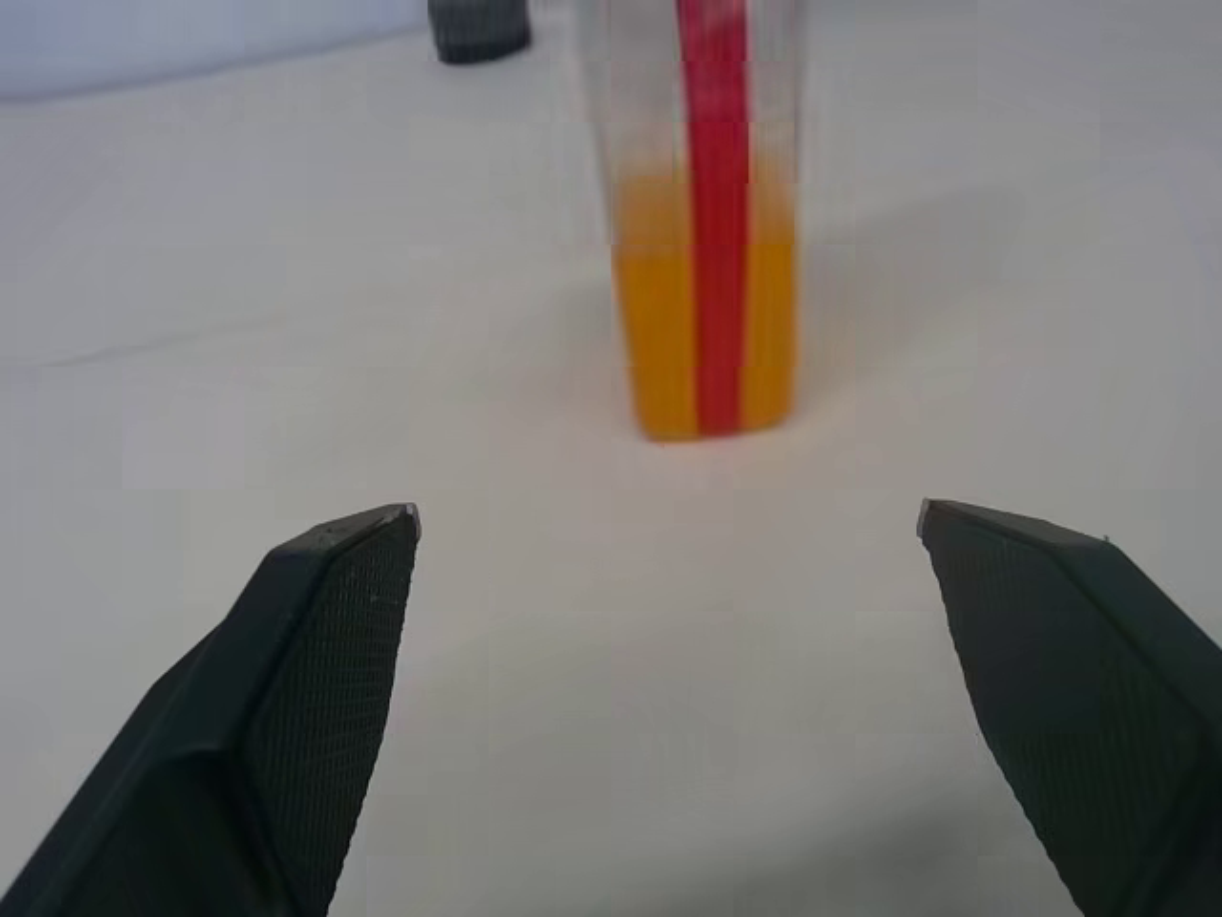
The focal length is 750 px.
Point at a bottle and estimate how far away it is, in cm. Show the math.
Location: (472, 29)
Edge pixels: (434, 32), (529, 32)
Apparent size = 529 - 434 = 95 px
True size: about 6.0 cm
Distance = focal length * true size / apparent size = 750 * 6.0 / 95 = 47.4 cm
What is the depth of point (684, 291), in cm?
18.2
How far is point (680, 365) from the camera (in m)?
0.194
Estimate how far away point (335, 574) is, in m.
0.075
